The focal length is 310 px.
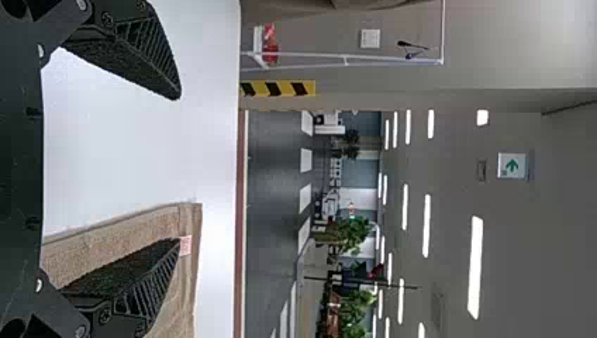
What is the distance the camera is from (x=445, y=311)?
4.787 m

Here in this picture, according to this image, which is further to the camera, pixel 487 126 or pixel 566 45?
pixel 487 126

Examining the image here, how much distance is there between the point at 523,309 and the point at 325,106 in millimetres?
2580

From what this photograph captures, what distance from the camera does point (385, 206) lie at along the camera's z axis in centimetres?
1090.5

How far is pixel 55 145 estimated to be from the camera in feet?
0.895

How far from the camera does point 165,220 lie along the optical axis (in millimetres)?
400

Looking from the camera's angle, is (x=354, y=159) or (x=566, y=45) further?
(x=354, y=159)

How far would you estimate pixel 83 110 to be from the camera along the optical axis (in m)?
0.298

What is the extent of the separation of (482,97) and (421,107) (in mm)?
487

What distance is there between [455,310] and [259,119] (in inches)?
153.21

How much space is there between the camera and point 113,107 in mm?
335

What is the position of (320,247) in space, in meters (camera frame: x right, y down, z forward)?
(0.677, 2.479, 9.519)

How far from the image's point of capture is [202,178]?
1.732 feet

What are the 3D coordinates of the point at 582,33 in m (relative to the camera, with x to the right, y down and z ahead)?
(1.697, -0.806, 1.813)

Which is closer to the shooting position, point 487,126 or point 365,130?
point 487,126

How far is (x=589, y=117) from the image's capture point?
2.096 metres

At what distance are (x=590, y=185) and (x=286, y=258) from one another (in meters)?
4.346

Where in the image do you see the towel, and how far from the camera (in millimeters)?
(185, 282), 451 millimeters
